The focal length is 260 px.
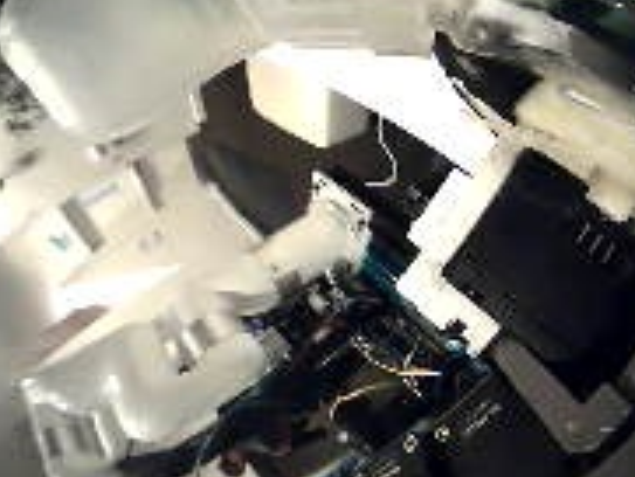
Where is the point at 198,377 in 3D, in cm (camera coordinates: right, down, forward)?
(-14.0, 15.6, 26.8)

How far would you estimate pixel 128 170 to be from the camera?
115.76 inches

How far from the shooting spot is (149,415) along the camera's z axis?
8.62 inches

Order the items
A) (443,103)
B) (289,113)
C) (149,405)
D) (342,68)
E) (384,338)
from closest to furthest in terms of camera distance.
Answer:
(149,405)
(443,103)
(342,68)
(384,338)
(289,113)

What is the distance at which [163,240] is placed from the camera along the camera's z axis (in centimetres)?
321.1

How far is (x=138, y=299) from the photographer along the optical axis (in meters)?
2.506

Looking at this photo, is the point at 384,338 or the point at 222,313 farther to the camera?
the point at 384,338

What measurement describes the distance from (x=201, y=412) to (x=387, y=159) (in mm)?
1138

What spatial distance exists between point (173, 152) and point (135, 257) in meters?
1.471

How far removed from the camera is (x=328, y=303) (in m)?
0.576

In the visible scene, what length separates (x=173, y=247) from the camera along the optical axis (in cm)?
325.5

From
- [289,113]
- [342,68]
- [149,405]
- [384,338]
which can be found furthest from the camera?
[289,113]

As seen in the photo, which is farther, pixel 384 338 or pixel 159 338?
pixel 384 338

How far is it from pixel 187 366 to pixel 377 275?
0.322m

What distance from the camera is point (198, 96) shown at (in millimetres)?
2606

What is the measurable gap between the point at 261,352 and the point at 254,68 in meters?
1.245

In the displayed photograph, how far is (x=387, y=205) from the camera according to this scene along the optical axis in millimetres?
378

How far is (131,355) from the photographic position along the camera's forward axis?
0.264 m

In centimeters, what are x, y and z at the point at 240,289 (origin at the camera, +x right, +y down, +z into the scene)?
(-10.7, 6.9, 35.5)

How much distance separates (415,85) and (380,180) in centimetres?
97.8

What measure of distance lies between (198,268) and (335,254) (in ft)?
8.982

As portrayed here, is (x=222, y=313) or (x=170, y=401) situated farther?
(x=222, y=313)

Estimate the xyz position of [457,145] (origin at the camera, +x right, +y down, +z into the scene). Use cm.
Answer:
(16.9, -11.7, 28.9)
